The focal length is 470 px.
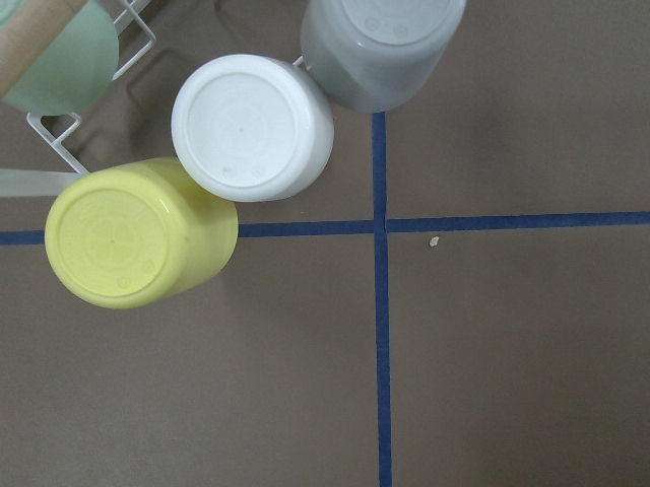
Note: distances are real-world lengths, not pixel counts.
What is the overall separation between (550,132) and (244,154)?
0.250 m

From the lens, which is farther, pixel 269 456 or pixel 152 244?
pixel 269 456

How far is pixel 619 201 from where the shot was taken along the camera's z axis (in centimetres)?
34.3

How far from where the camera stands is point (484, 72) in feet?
1.092

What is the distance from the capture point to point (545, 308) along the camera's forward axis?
35.2 centimetres

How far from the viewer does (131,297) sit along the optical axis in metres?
0.190

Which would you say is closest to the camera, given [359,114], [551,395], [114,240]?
[114,240]

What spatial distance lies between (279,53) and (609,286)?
29.4cm

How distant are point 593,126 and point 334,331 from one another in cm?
23.8

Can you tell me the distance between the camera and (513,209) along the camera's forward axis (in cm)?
34.3

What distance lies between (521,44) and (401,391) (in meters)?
0.266

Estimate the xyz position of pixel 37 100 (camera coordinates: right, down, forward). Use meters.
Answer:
(-0.148, -0.074, 0.241)

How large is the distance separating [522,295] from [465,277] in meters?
0.045

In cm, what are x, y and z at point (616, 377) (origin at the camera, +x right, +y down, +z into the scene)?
(22.1, 10.0, 35.8)

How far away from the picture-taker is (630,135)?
1.110 feet

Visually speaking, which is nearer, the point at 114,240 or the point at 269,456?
the point at 114,240

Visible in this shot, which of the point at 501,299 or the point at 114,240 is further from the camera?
the point at 501,299

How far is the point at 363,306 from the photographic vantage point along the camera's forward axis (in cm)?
35.1

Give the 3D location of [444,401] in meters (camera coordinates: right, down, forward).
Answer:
(0.090, 0.118, 0.359)

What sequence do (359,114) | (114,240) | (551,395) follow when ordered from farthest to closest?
1. (551,395)
2. (359,114)
3. (114,240)

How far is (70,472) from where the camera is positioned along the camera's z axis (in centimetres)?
36.3

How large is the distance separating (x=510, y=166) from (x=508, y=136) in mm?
22

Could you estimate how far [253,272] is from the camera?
0.347 meters
